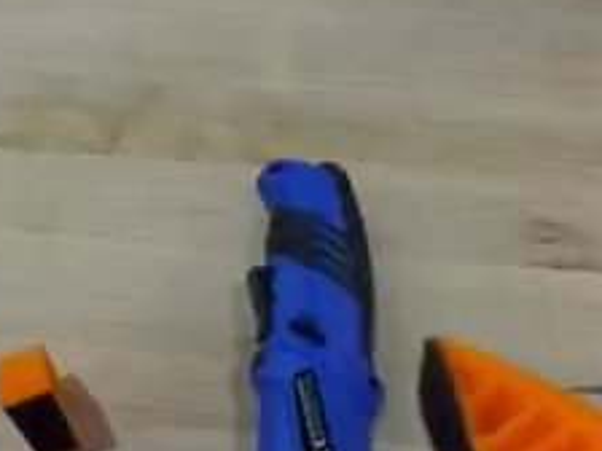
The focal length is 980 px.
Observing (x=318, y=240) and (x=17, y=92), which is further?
(x=17, y=92)

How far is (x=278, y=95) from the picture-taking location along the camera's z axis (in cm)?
51.4

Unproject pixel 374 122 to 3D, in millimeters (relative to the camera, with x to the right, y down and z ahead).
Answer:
(36, -52, 510)

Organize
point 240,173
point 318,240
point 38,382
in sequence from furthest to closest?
1. point 240,173
2. point 318,240
3. point 38,382

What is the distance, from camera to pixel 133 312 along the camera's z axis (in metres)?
0.453

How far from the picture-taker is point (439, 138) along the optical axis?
1.666 feet

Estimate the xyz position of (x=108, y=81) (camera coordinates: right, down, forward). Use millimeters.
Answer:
(-101, -75, 512)

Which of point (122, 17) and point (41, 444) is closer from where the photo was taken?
point (41, 444)

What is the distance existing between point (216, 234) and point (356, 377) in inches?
4.32

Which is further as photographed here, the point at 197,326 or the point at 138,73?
the point at 138,73

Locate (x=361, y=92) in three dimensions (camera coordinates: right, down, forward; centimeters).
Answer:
(3.0, -6.8, 51.8)

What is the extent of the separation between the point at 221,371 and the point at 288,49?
18.2 centimetres

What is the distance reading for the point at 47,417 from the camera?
372mm

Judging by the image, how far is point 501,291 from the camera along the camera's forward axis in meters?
0.471

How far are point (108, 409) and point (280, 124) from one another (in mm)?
171

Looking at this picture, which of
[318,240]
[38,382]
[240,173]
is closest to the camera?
[38,382]

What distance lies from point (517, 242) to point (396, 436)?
0.375 ft

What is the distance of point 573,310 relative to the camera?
1.539 feet

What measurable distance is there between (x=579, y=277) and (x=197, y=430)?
7.57 inches

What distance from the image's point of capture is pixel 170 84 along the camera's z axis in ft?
1.686

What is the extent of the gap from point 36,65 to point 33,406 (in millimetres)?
221

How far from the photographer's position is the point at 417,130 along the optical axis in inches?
20.06

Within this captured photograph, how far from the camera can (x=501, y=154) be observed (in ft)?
1.659
